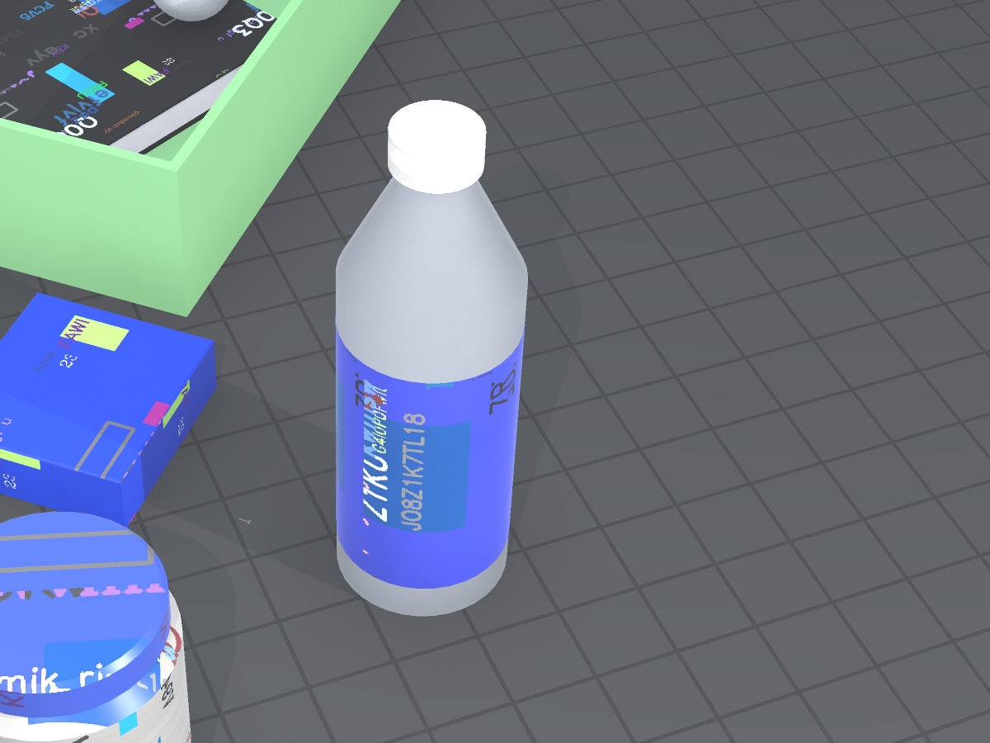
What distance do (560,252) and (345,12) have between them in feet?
0.511

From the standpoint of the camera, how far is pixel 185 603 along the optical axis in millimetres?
771

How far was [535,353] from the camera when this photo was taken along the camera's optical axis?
874mm

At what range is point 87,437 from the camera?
31.15 inches

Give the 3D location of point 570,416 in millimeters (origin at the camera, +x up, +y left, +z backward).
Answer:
(-18, -30, -849)

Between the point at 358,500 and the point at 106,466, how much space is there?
0.101 metres

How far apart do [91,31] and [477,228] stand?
1.234ft

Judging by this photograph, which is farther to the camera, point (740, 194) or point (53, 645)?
point (740, 194)

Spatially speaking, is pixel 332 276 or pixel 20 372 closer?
pixel 20 372

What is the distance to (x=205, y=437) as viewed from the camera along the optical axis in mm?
831

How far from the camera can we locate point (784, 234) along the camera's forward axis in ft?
3.072

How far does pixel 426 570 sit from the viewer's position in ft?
2.475

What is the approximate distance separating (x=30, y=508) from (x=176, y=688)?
173 millimetres

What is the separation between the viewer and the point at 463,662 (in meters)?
0.757

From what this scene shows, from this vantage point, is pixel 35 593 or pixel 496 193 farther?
pixel 496 193

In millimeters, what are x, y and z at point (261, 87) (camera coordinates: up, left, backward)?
(117, 97, -895)

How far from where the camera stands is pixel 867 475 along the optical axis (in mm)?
833

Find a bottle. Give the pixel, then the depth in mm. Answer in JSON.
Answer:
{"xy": [428, 374], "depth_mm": 690}
